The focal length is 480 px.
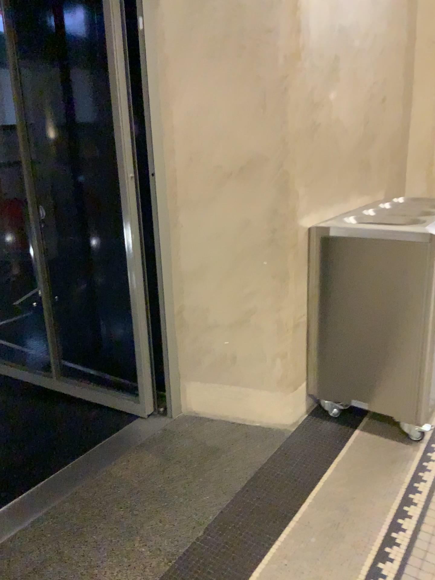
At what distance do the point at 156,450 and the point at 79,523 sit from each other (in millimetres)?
506

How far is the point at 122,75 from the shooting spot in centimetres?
211

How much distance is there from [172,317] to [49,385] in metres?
1.01

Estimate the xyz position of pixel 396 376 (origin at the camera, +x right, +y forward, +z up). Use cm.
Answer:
(82, 220, -42)

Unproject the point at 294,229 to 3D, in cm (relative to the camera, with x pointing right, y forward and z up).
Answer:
(35, 216, 24)

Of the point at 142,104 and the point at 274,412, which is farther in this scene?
the point at 274,412

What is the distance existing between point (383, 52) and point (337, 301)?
5.00ft

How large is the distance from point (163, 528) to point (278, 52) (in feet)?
6.28

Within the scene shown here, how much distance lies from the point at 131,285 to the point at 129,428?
730mm

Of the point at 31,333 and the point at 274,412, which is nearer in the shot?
the point at 274,412

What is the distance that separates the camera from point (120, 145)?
7.21 feet

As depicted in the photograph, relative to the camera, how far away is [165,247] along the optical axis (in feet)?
7.70

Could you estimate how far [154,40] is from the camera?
2.11 meters

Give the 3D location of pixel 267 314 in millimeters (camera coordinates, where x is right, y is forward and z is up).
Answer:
(242, 2301, -149)

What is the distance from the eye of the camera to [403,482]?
199 centimetres

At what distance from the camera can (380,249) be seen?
2.10 m

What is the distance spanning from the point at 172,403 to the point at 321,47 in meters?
1.89

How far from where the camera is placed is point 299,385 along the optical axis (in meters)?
2.39

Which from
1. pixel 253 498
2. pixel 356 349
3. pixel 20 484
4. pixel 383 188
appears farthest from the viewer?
pixel 383 188

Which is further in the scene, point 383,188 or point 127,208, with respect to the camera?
point 383,188

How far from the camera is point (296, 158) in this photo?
2082 mm

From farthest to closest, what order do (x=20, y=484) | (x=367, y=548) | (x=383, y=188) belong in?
(x=383, y=188), (x=20, y=484), (x=367, y=548)

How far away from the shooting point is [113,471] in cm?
214
